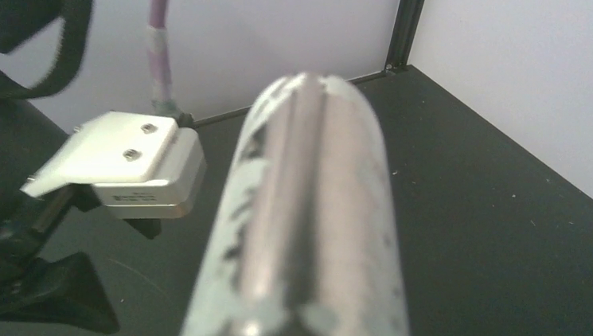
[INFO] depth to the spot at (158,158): 15.2cm
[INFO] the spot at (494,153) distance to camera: 46.5cm
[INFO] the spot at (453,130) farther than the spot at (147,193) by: 34.7cm
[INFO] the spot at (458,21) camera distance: 53.1cm
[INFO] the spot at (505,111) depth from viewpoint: 50.3cm
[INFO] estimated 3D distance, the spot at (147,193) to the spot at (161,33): 7.2cm
